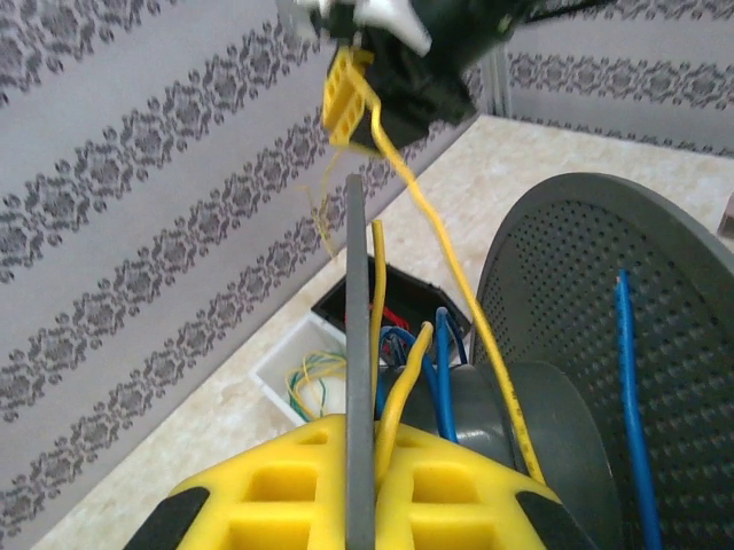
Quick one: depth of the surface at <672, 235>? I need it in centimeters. About 9 cm.
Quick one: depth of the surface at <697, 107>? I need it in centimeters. About 71 cm.
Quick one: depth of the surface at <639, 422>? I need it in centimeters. About 10 cm.
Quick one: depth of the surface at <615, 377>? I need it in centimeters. About 11 cm.
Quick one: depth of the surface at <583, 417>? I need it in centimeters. About 12 cm.
